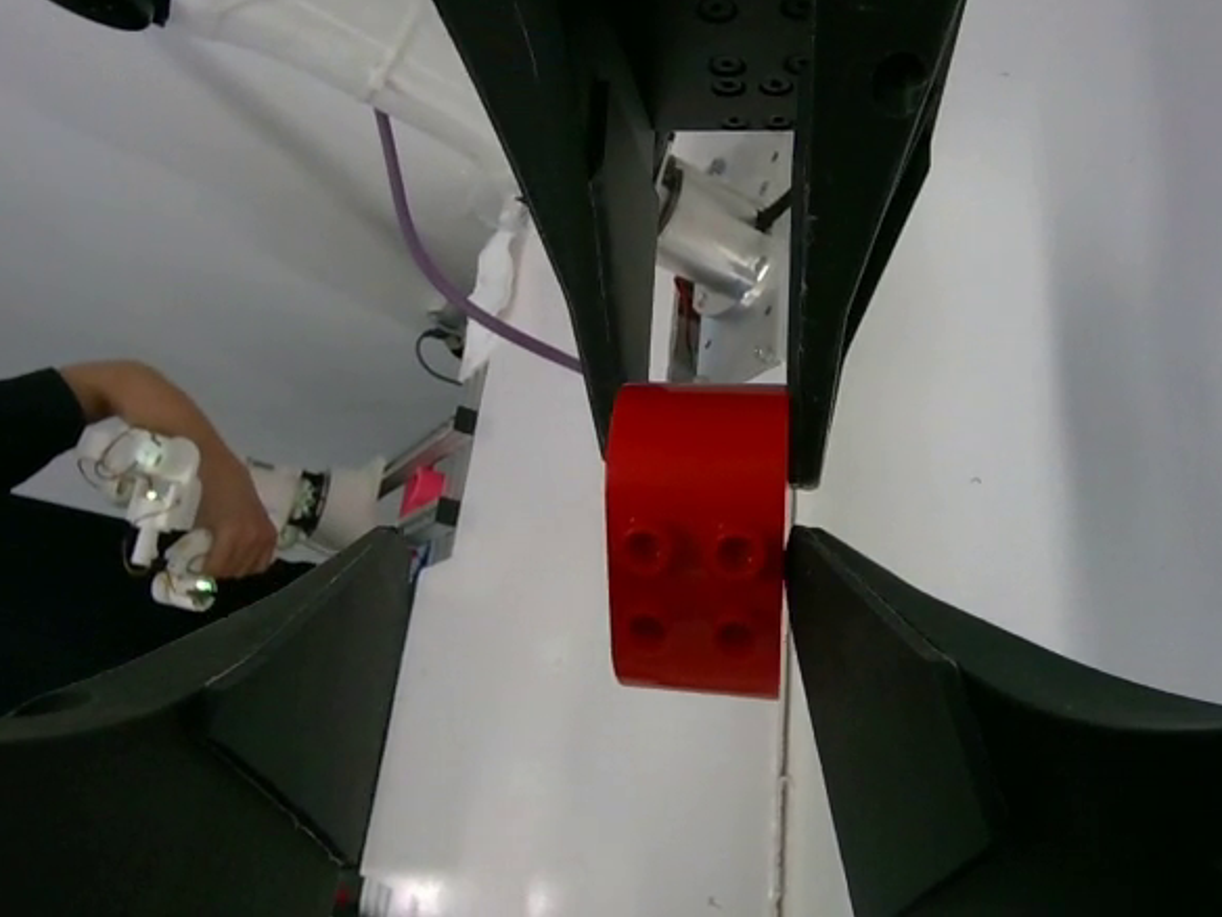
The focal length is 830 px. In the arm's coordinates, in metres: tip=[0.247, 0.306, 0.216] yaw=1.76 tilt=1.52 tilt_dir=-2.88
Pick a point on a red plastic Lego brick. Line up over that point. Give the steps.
Red plastic Lego brick: pixel (695, 457)
Going straight down, the gripper lands at: (611, 551)
Gap right in the image: about 0.021 m
Gap up in the image: about 0.009 m
Image right, in the arm's axes = (cos(yaw), sin(yaw)) = (cos(1.76), sin(1.76)) = (-0.188, 0.982)
Image up, in the arm's axes = (-sin(yaw), cos(yaw)) = (-0.982, -0.188)
Move = gap right * image right + gap up * image up = 0.021 * (-0.188, 0.982) + 0.009 * (-0.982, -0.188) = (-0.013, 0.019) m
Goal = tip + move = (0.247, 0.306) + (-0.013, 0.019) = (0.234, 0.325) m
Distance to move = sqrt((-0.013)^2 + 0.019^2) = 0.023 m
Lined up already (within 0.02 m)? 0.023 >= 0.02, so no
